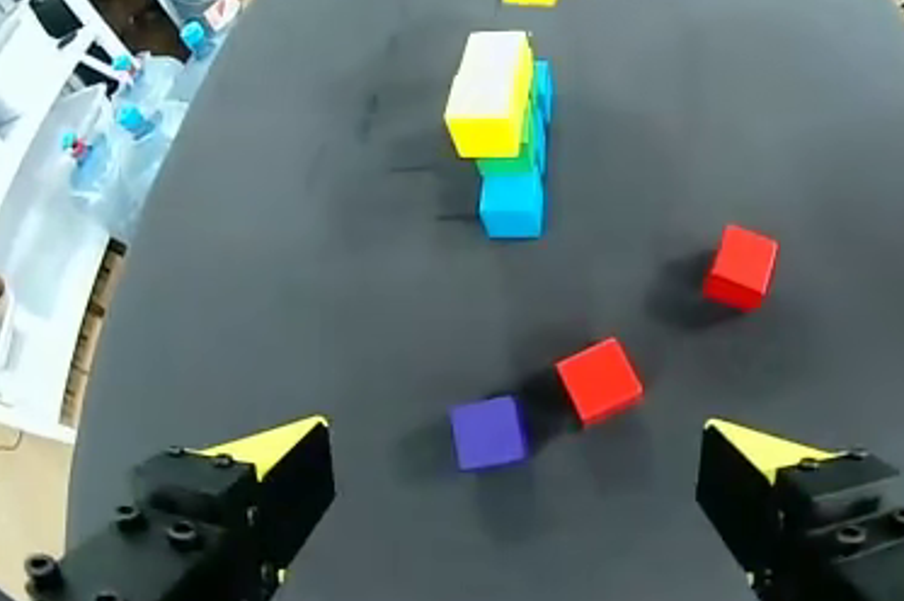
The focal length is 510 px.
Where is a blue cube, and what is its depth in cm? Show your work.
Pixel: (507, 195)
Edges: (481, 205), (544, 205)
Size in the image = 544 - 481 = 63 px
Real size ≈ 3.4 cm
Distance from the camera = focal length · real size / size in the image = 510 · 3.4 / 63 = 27.5 cm
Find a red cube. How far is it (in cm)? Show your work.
Pixel: (599, 376)
Edges: (571, 395), (632, 366)
Size in the image = √((632 - 571)² + (395 - 366)²) = 68 px
Real size ≈ 3.1 cm
Distance from the camera = focal length · real size / size in the image = 510 · 3.1 / 68 = 23.2 cm
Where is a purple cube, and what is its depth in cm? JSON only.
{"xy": [485, 430], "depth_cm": 22.0}
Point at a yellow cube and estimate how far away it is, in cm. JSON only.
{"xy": [493, 86], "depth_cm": 23.4}
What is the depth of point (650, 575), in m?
0.201
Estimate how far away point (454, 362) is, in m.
0.268
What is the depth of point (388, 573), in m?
0.218
